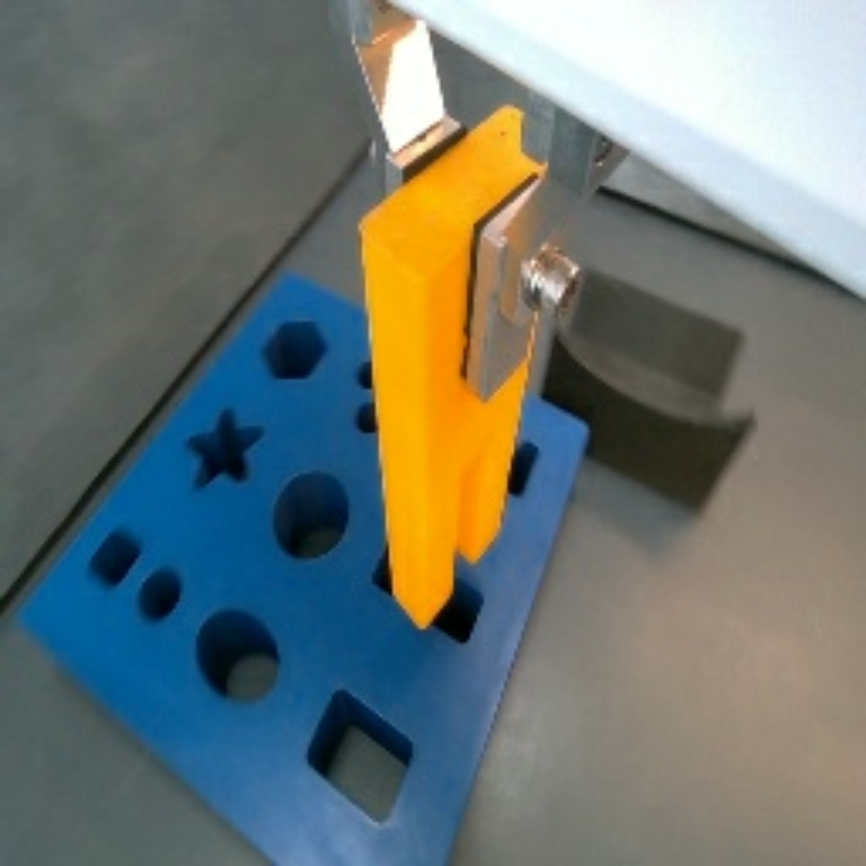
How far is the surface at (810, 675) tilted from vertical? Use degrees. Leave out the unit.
90
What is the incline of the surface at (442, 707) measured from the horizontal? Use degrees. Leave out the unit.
1
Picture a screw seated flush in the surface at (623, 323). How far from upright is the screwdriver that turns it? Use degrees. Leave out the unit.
55
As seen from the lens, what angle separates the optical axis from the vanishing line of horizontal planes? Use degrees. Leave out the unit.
53
